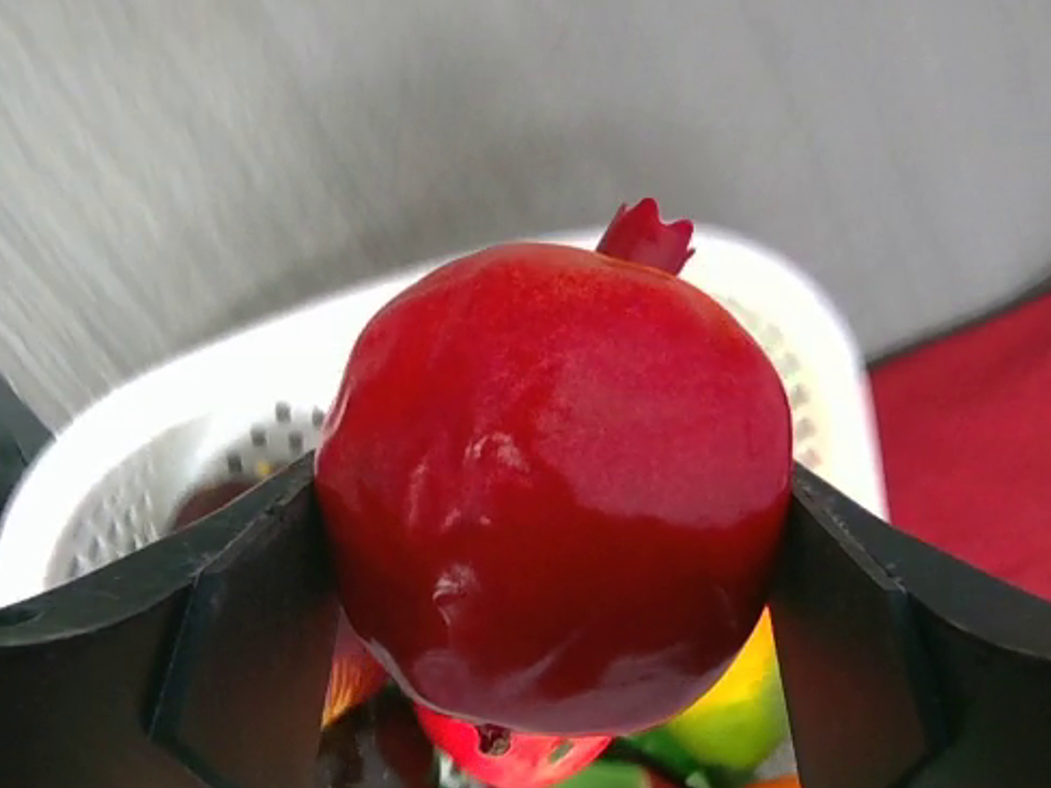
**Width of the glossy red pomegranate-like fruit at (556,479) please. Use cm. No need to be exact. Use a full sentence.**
To grasp the glossy red pomegranate-like fruit at (556,479), the gripper must open about 7 centimetres.

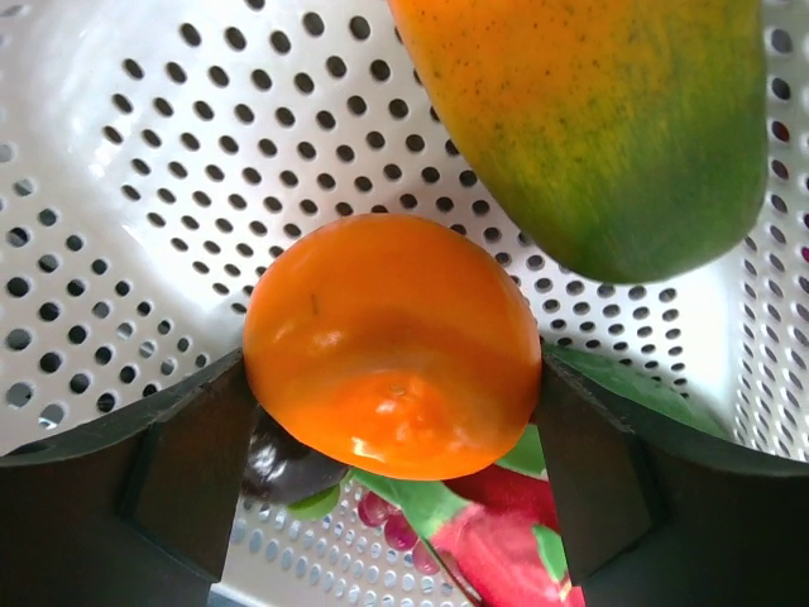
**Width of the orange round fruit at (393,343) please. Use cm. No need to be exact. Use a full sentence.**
To grasp the orange round fruit at (393,343), the gripper must open about 8 centimetres.

